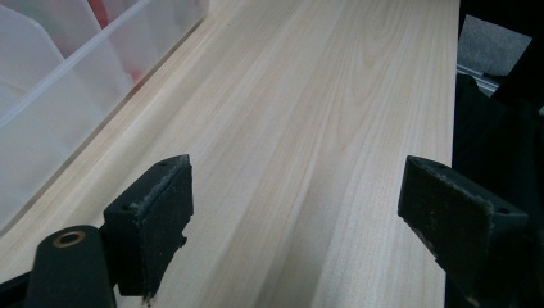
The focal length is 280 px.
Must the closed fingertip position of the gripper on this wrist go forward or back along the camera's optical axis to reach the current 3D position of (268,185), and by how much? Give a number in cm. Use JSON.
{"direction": "forward", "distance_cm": 4.0}

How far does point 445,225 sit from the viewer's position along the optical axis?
2.65 inches

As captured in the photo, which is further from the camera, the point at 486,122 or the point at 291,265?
the point at 486,122

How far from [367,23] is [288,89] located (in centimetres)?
11.3

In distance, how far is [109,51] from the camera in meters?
0.131

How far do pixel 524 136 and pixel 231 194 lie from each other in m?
0.288

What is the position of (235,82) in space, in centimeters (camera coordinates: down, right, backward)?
(-4.8, -2.5, -18.8)

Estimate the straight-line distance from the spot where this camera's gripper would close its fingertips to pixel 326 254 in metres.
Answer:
0.051

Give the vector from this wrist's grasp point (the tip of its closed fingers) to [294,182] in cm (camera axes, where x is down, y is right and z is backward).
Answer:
(0.9, 0.3, -4.2)

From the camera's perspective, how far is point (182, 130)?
16.4 centimetres

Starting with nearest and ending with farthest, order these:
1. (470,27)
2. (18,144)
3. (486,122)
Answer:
(18,144), (486,122), (470,27)

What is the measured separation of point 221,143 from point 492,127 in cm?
28.7

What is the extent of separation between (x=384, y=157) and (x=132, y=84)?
0.512ft

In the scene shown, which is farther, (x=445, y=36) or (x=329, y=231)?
(x=445, y=36)

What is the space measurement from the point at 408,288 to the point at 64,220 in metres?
0.168

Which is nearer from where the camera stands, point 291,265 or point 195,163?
point 291,265

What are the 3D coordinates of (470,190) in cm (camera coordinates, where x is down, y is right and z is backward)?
(0.8, 4.4, -6.2)

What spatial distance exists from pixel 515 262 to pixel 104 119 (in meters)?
0.185

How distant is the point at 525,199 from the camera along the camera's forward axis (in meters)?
0.226

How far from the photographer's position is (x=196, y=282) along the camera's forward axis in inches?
4.90

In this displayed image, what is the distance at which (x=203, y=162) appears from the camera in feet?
0.509

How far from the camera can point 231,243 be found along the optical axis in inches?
5.32

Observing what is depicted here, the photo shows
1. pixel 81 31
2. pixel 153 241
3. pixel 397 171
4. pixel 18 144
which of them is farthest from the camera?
pixel 397 171

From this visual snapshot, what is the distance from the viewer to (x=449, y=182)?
66 mm

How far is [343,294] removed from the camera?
12.8 cm

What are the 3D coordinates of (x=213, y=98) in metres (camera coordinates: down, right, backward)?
(-0.036, -0.038, -0.179)

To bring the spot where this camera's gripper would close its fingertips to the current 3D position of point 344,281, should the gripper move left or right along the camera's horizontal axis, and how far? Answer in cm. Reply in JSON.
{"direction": "right", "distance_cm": 2.5}
